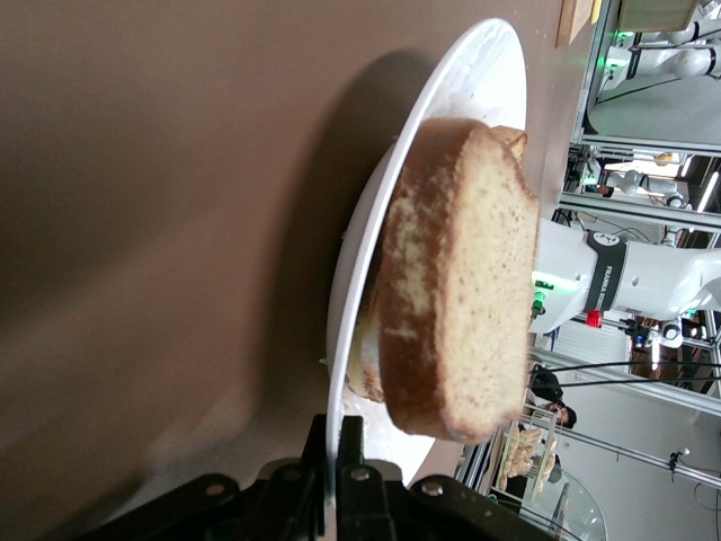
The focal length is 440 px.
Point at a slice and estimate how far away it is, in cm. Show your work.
Position in the image: (459, 236)
Edges: (444, 437), (466, 120)
Span in the image = sqrt((466 - 444)**2 + (437 - 120)**2) = 318 px
True span ~ 9.9 cm
Distance from the camera = focal length * true span / span in the image = 440 * 9.9 / 318 = 13.7 cm
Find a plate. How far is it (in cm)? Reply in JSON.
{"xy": [477, 81], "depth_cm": 19.4}
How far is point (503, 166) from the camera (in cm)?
15.6
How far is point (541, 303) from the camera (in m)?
0.693
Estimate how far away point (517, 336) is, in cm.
18.2
